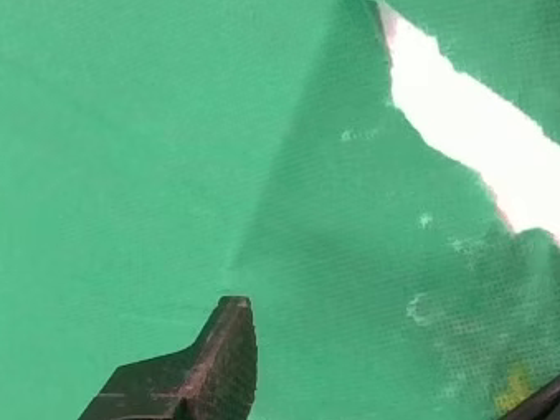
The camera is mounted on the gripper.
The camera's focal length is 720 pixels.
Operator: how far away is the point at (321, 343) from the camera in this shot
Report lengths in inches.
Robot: 8.0 in
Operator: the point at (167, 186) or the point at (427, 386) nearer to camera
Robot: The point at (427, 386)
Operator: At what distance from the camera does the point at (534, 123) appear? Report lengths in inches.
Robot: 6.5 in
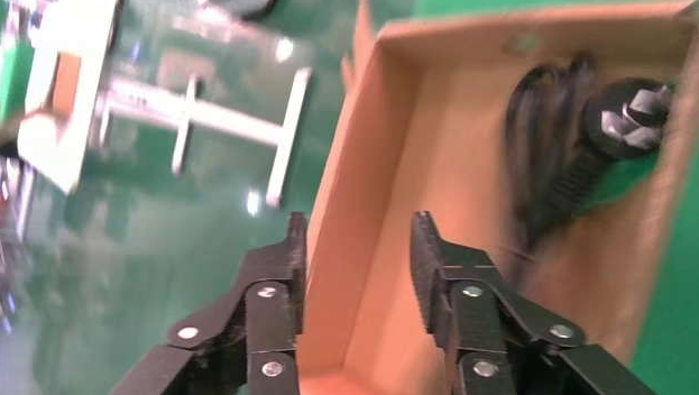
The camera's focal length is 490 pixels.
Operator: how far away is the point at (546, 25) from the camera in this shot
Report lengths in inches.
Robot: 9.8 in
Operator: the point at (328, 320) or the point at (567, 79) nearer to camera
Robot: The point at (567, 79)
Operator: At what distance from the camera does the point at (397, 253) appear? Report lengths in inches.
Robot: 13.5 in
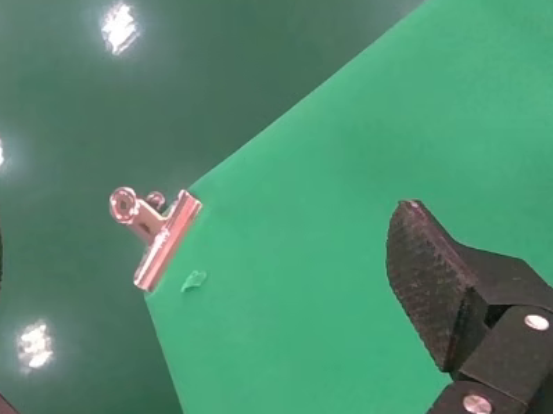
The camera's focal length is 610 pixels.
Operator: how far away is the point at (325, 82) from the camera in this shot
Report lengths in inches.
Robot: 14.3 in
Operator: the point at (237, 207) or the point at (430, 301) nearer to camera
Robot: The point at (430, 301)
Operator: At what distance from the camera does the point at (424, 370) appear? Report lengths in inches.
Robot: 12.7 in
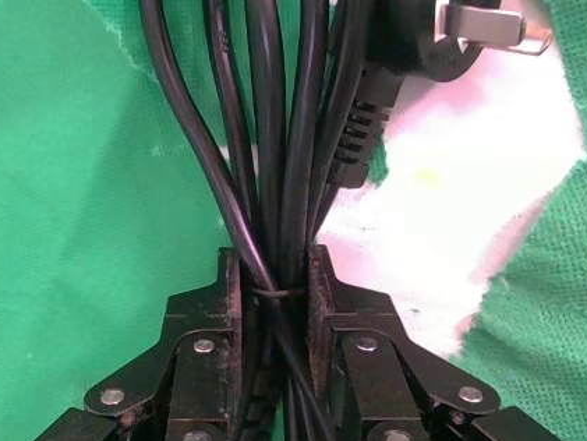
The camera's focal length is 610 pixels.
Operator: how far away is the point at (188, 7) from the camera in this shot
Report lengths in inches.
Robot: 6.9 in
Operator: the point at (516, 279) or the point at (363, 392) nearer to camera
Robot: The point at (363, 392)
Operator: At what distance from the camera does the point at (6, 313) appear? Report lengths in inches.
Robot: 8.3 in
